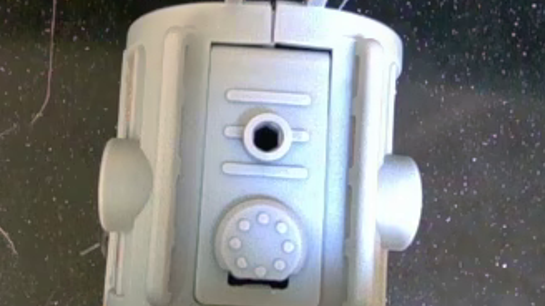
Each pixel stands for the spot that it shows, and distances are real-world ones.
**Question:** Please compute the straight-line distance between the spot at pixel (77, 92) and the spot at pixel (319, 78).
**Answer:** 9 cm

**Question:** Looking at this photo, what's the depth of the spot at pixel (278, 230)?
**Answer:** 8 cm

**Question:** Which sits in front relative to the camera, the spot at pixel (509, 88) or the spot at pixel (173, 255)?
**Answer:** The spot at pixel (173, 255)

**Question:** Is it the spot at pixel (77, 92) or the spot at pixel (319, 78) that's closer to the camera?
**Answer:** The spot at pixel (319, 78)

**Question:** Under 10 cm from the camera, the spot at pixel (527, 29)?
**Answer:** No

